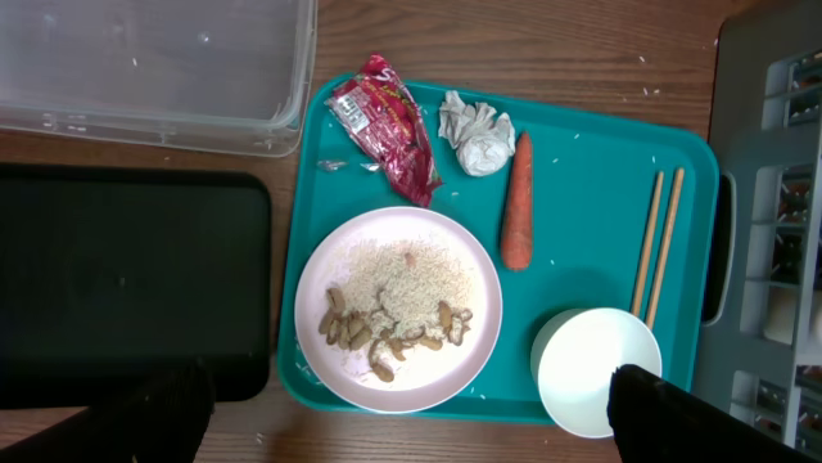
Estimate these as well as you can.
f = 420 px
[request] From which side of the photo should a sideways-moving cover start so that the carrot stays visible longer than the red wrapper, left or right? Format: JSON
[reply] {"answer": "left"}
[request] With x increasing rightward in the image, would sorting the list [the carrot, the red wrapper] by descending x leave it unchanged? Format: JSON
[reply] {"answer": "yes"}
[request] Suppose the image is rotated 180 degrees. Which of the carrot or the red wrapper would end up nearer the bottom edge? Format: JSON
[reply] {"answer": "the red wrapper"}
